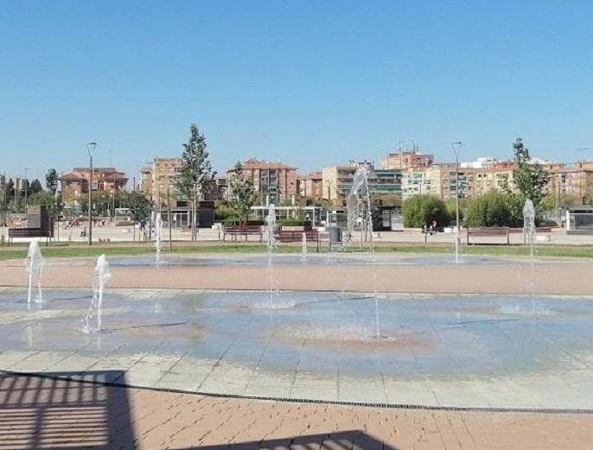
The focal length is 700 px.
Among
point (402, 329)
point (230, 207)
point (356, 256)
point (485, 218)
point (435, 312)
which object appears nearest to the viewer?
point (402, 329)

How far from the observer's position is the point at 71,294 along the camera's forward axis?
1359 cm

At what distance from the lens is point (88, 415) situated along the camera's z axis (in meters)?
5.34

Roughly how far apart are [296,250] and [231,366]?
76.2ft

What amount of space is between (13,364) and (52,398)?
4.80ft

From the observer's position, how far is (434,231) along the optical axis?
5547 centimetres

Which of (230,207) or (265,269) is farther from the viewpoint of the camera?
(230,207)

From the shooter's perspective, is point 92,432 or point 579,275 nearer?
point 92,432

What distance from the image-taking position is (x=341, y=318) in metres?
10.4

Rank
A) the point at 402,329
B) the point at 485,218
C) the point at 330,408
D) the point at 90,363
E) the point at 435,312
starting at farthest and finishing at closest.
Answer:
1. the point at 485,218
2. the point at 435,312
3. the point at 402,329
4. the point at 90,363
5. the point at 330,408

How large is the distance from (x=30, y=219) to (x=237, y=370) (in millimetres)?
43195

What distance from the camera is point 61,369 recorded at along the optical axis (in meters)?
6.84

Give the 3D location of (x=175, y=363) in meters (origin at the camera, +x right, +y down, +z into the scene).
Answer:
(-1.23, 1.41, 7.13)

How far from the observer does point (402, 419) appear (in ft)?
17.4

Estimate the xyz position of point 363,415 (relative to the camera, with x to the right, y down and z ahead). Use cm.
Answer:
(52, 146, 540)

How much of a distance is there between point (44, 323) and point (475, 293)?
798 centimetres

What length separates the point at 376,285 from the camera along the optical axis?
49.9 ft

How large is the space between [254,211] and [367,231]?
3326 centimetres

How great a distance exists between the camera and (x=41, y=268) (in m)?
18.2

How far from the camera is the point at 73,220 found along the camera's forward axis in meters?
78.3

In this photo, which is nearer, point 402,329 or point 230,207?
point 402,329

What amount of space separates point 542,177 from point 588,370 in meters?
44.0

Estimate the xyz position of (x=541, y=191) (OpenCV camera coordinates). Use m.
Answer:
(17.09, -2.35, 48.94)
